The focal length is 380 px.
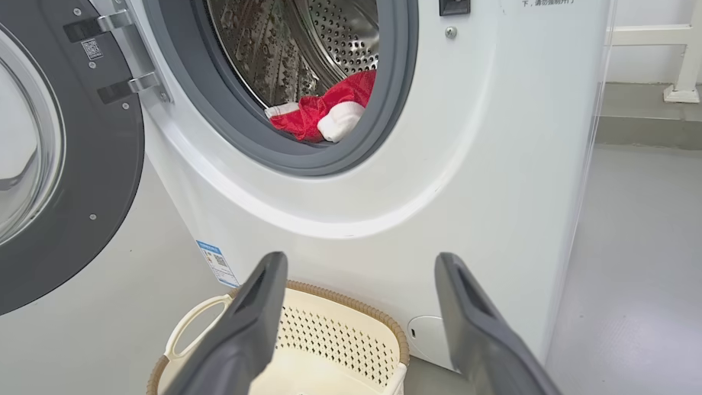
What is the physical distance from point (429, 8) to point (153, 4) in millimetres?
336

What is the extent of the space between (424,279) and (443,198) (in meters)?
0.12

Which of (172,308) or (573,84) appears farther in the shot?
(172,308)

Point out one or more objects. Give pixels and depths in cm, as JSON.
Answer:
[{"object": "steel drum", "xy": [320, 11], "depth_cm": 78.7}, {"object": "basket", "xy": [335, 340], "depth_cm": 55.3}]

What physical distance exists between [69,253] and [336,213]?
363mm

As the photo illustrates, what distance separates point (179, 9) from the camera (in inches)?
18.70

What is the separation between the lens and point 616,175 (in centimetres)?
88.9

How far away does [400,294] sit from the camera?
1.539ft

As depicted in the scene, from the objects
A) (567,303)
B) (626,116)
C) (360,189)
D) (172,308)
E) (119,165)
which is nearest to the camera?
(360,189)

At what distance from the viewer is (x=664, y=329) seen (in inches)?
21.05

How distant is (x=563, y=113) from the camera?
0.27 meters

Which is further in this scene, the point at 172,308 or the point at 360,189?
the point at 172,308

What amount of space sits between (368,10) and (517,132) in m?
0.53

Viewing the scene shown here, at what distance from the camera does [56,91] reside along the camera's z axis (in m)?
0.44

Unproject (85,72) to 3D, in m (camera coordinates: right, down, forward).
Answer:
(-0.320, -0.150, 0.457)

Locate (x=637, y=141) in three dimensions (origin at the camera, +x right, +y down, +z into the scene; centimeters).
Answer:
(74.2, -14.5, 97.6)

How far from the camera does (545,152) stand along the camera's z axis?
28.8 cm

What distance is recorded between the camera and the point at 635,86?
43.66 inches
